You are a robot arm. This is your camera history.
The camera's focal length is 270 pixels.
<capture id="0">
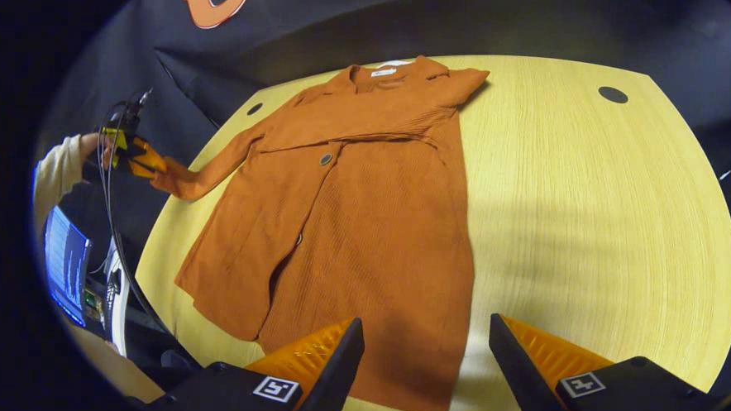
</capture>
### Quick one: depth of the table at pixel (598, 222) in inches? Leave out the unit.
7.1

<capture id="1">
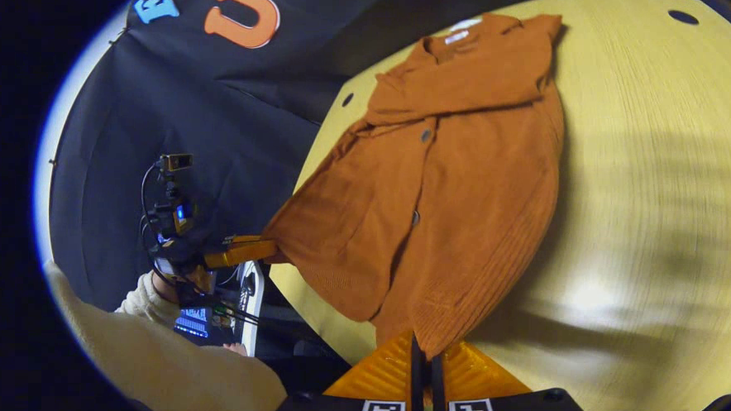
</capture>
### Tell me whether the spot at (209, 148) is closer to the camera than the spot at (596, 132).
No

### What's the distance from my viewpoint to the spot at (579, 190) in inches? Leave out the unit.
6.8

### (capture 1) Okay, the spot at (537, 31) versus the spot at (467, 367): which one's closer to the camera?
spot at (467, 367)

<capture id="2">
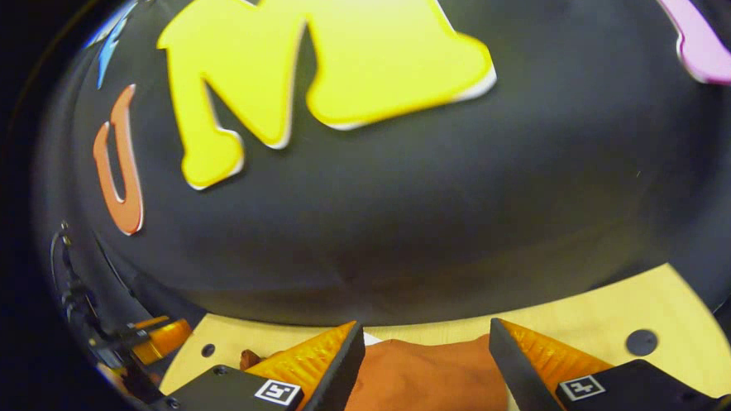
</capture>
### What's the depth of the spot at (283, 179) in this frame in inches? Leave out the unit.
10.7

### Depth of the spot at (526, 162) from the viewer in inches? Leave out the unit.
7.7

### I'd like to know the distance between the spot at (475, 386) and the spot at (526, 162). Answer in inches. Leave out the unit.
12.7

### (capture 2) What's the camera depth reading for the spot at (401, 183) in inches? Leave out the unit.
9.4

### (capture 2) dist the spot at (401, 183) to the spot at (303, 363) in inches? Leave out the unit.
7.4

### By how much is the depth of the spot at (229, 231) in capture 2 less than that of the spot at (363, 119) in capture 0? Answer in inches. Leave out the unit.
2.6

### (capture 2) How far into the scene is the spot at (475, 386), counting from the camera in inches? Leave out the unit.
9.9

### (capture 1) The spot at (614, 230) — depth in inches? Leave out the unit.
5.3

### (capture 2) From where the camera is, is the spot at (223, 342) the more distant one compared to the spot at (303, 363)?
Yes

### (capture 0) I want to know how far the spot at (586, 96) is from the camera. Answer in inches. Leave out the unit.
10.9

